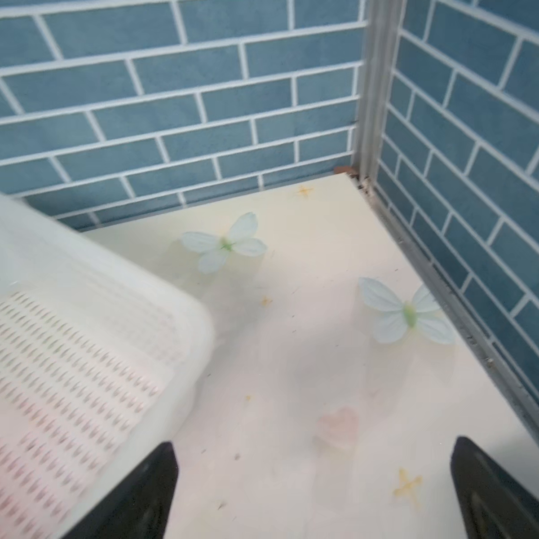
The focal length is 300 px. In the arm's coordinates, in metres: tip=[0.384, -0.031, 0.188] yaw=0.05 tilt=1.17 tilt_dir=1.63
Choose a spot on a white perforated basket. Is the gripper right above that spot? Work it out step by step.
White perforated basket: at (39, 352)
Spot straight below the gripper: (314, 514)
Gap right in the picture ≈ -0.282 m
Gap up in the picture ≈ 0.124 m
Picture right, in the arm's axes = (cos(yaw), sin(yaw)) = (cos(0.05), sin(0.05)) = (0.999, 0.050)
Picture up, in the arm's axes = (-sin(yaw), cos(yaw)) = (-0.050, 0.999)
Move = gap right * picture right + gap up * picture up = -0.282 * (0.999, 0.050) + 0.124 * (-0.050, 0.999) = (-0.288, 0.110) m
Target = tip + move = (0.384, -0.031) + (-0.288, 0.110) = (0.096, 0.079) m
Distance to move = sqrt((-0.288)^2 + 0.110^2) = 0.308 m
Lined up (within 0.02 m)? 0.308 >= 0.02, so no
